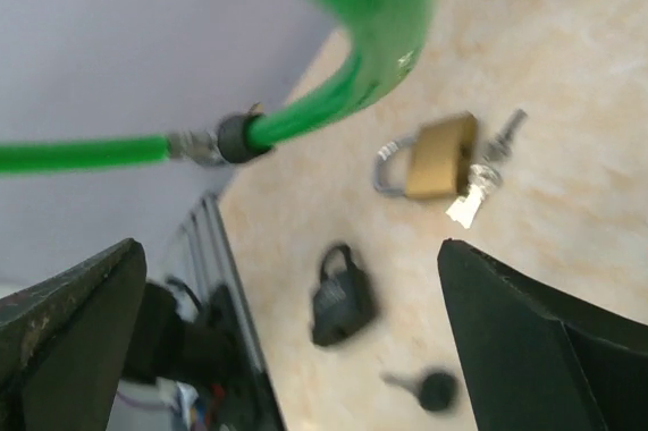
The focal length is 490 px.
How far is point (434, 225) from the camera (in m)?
0.372
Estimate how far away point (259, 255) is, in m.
0.562
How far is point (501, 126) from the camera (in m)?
0.362
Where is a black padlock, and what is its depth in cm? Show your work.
Pixel: (344, 306)
Edges: (343, 340), (346, 245)
Span in the image = sqrt((346 - 343)^2 + (340 - 245)^2) = 95 px
Physical span: about 7.9 cm
Distance = focal length * physical span / span in the image = 490 * 7.9 / 95 = 40.7 cm
